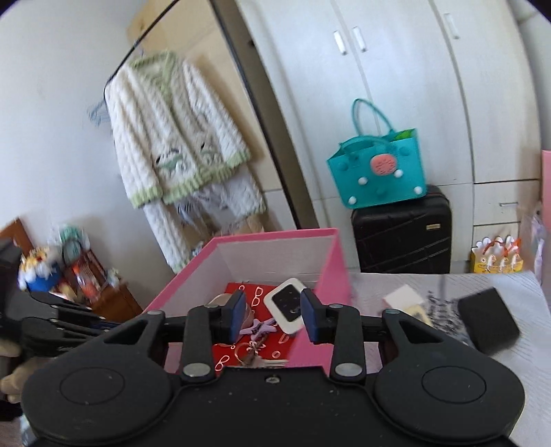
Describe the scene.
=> A black gripper reaches toward a pink box holding assorted small items, set on a patterned surface. Behind it are a teal bag on top of a black case and tall pale cabinet doors. A light-coloured knitted garment with green trim hangs on the left.
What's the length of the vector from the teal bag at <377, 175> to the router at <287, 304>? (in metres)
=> 0.604 m
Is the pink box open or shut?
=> Open at the top
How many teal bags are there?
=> One
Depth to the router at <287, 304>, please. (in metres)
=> 0.343 m
